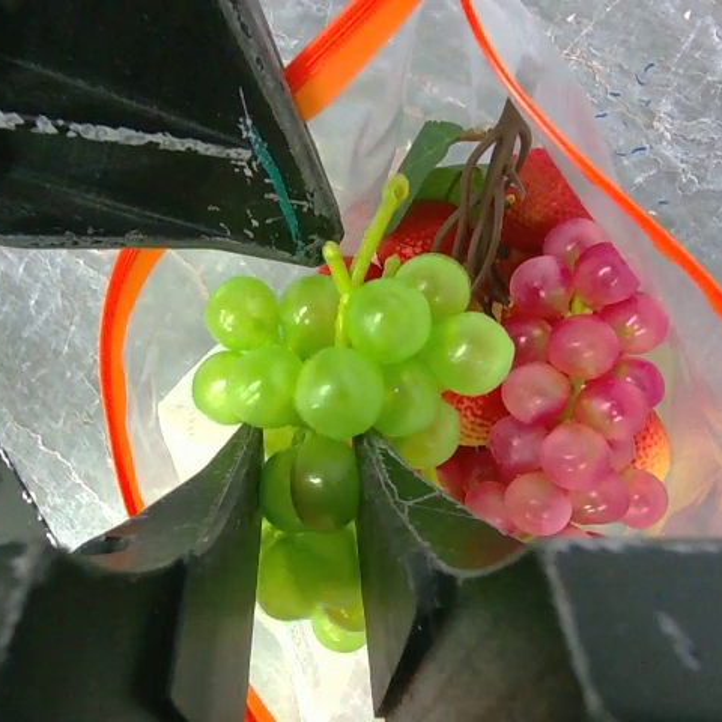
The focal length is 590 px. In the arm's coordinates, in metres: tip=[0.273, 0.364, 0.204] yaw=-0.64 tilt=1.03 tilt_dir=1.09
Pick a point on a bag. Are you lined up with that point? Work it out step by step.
Bag: at (394, 63)
Spot straight below the gripper: (308, 429)
Offset right in the picture ≈ 0.005 m
Offset up in the picture ≈ 0.218 m
Picture right, in the arm's axes = (cos(yaw), sin(yaw)) = (cos(-0.64), sin(-0.64)) = (0.802, -0.597)
Picture up, in the arm's axes = (-sin(yaw), cos(yaw)) = (0.597, 0.802)
Move = offset right × picture right + offset up × picture up = 0.005 × (0.802, -0.597) + 0.218 × (0.597, 0.802) = (0.134, 0.172) m
New position = tip + move = (0.273, 0.364) + (0.134, 0.172) = (0.407, 0.536) m
Distance to move = √(0.134² + 0.172²) = 0.218 m
Lined up (within 0.02 m)? 0.218 ≥ 0.02, so no
